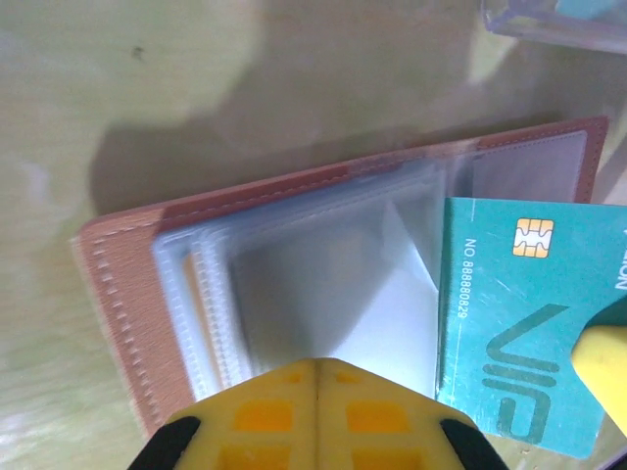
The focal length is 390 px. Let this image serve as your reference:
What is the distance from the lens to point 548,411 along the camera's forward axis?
11.7cm

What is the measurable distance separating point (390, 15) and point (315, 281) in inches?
2.50

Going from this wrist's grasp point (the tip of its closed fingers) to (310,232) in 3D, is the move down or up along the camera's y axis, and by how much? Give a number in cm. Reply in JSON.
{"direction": "up", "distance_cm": 3.0}

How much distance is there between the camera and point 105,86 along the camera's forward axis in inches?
2.62

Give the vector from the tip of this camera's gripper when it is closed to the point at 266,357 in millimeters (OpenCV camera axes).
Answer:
(-12, -1, -6)

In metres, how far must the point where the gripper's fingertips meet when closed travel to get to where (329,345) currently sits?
0.004

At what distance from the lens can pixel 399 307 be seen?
10.5 centimetres

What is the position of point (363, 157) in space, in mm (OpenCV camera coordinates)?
(13, -20, 97)

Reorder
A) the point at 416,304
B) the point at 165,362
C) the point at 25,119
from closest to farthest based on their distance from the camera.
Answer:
the point at 25,119, the point at 165,362, the point at 416,304

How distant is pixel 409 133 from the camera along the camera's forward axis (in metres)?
0.101

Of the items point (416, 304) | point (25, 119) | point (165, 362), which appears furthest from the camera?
point (416, 304)

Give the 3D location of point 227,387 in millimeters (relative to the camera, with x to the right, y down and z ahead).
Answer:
(-20, 35, 88)

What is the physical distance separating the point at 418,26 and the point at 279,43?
3.7cm

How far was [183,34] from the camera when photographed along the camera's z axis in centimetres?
6.9

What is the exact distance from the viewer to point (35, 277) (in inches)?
2.82

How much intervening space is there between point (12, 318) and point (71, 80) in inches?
1.79

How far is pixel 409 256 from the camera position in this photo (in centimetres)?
10.2

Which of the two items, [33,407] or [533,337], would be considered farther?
[533,337]

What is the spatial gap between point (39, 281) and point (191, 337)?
0.030 metres

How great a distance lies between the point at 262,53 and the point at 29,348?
0.245ft

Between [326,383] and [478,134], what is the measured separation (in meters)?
0.084

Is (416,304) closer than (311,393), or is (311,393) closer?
(311,393)

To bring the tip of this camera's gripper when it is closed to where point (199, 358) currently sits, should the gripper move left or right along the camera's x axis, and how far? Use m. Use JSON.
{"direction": "left", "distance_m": 0.026}

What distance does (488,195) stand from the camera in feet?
0.381

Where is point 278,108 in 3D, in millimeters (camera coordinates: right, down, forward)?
(-7, -27, 82)

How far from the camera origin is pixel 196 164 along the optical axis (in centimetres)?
7.8
